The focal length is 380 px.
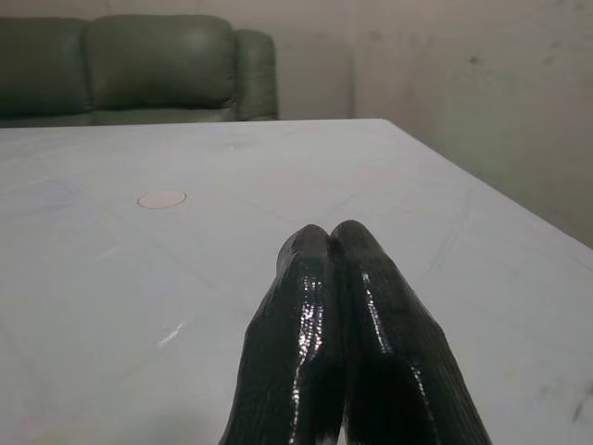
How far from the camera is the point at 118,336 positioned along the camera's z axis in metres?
0.21

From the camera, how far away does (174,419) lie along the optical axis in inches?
6.41

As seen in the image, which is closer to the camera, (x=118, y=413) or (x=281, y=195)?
(x=118, y=413)

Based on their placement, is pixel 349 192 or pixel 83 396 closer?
pixel 83 396

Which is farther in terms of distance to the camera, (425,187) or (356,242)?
(425,187)

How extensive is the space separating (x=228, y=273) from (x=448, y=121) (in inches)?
34.37

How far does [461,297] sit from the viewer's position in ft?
0.80

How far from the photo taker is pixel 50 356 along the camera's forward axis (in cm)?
19.6

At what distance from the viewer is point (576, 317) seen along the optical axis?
0.23 meters

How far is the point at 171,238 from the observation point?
315 millimetres

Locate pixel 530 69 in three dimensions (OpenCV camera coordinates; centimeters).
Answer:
(48.8, -30.5, 77.1)

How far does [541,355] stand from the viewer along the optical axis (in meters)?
0.20

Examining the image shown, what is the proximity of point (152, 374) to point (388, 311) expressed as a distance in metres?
0.16

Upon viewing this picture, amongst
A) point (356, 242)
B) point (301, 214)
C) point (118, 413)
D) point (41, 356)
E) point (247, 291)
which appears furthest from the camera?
point (301, 214)

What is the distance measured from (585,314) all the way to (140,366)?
0.852 feet

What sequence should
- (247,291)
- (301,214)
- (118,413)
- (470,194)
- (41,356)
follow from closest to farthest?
(118,413) → (41,356) → (247,291) → (301,214) → (470,194)

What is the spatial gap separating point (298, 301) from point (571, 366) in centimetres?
19.8

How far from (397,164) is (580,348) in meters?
0.34

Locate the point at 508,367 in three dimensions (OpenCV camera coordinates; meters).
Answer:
(0.109, 0.077, 0.190)

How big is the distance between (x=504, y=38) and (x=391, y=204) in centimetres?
66.0

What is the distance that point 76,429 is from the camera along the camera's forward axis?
158mm

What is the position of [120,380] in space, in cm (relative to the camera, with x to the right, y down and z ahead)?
(-8.5, 8.0, 18.2)

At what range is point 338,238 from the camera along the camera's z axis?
0.298ft
